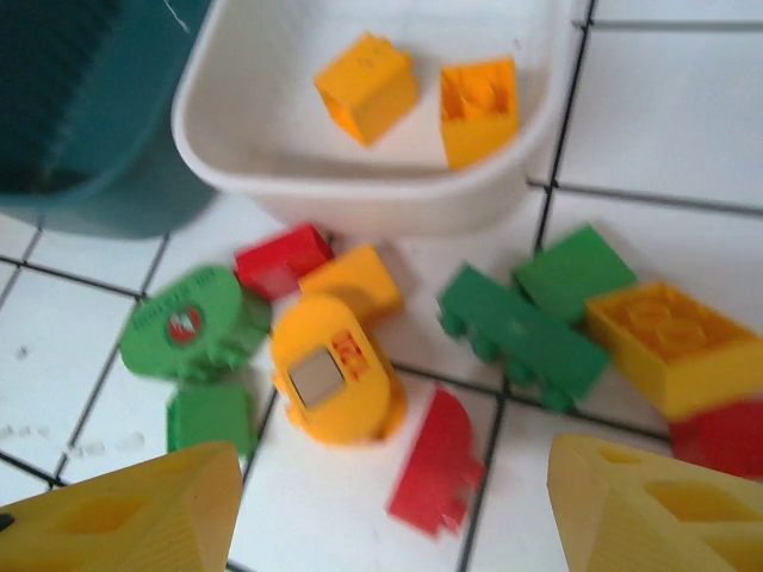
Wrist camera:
1. To get farther from the green square brick at (x=581, y=268), which way should the gripper slide sideways in the camera's view, left or right?
left
2. If you rotated this photo by 180 degrees, would the yellow brick at (x=689, y=358) be the lower of the two, compared with the green square brick at (x=581, y=268)?
no
3. From the wrist camera's view, if the gripper slides left, is it moving away from or toward the green square brick at (x=581, y=268)?
away from
